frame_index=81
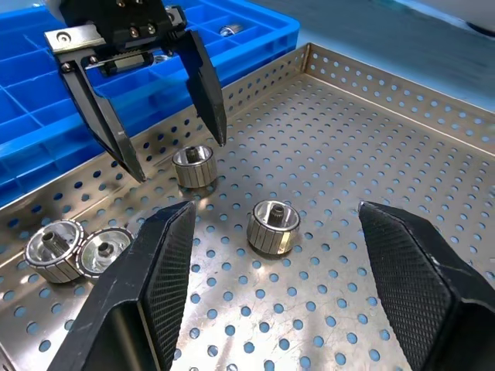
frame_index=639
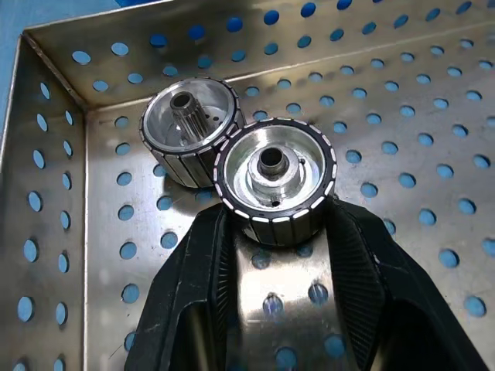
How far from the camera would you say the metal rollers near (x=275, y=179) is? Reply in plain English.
It's about 9.0 centimetres away.

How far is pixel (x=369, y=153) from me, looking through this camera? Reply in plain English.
I'd estimate 11.3 centimetres.

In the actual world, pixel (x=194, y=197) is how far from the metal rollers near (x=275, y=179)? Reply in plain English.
That's roughly 3.7 centimetres.

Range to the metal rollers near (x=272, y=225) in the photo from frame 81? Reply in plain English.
20.8 centimetres or so.

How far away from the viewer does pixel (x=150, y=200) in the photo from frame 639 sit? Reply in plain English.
Around 11.5 centimetres.

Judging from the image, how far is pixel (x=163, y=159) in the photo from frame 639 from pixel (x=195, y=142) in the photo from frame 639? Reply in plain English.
Roughly 1.2 centimetres in a straight line.

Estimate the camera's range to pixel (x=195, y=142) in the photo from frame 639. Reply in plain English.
I'd say 10.1 centimetres.

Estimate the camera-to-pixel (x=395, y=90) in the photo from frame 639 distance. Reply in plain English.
Estimated at 12.6 centimetres.

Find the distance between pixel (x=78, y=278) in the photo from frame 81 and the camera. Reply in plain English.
Depth: 20.2 centimetres.

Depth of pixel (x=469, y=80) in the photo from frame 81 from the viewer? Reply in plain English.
Somewhere near 40.0 centimetres.

